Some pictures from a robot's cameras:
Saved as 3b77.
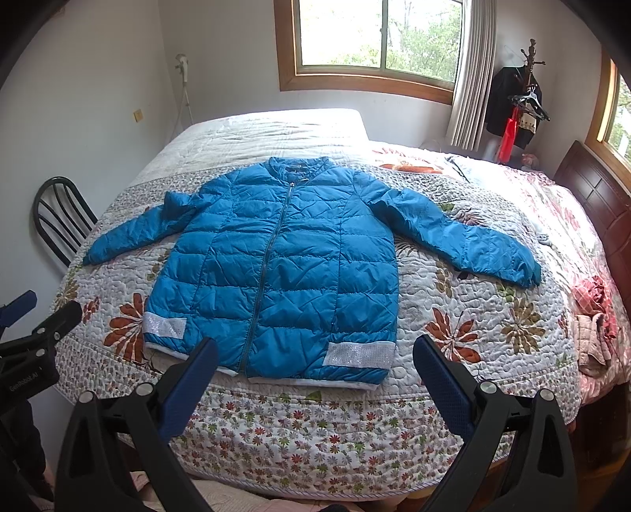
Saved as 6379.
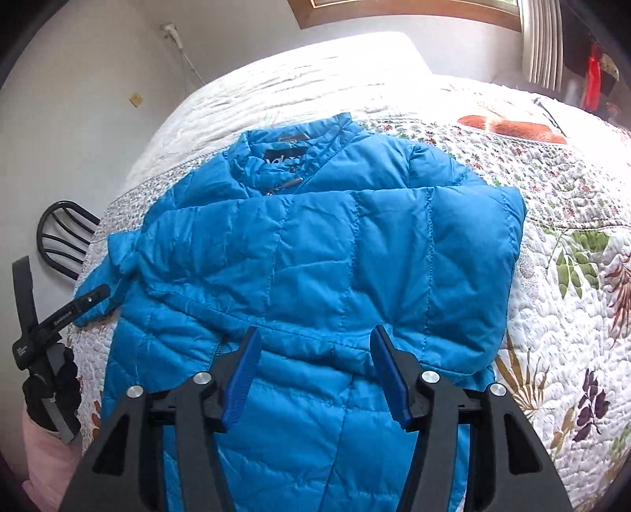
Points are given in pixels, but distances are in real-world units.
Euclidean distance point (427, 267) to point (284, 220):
0.13 m.
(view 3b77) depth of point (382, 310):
0.36 m.
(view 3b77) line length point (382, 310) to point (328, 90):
1.92 m.
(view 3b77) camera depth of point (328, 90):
1.56 m.
